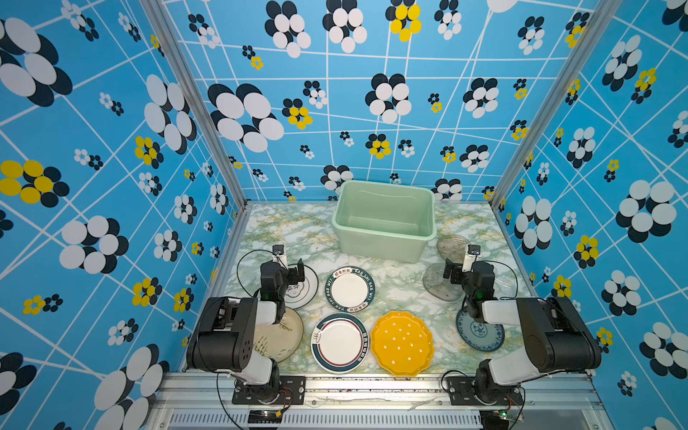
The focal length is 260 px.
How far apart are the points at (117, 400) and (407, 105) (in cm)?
116.1
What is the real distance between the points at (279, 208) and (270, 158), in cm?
22.8
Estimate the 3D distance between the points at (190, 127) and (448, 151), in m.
0.956
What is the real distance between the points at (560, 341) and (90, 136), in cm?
99.4
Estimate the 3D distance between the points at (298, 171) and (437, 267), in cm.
69.4
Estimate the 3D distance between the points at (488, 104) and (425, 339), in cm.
82.2
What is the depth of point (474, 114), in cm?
94.9
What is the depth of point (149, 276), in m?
0.714
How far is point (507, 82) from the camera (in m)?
0.865
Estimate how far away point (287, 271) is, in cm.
85.5
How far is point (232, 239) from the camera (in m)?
1.148
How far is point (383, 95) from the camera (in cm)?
90.1
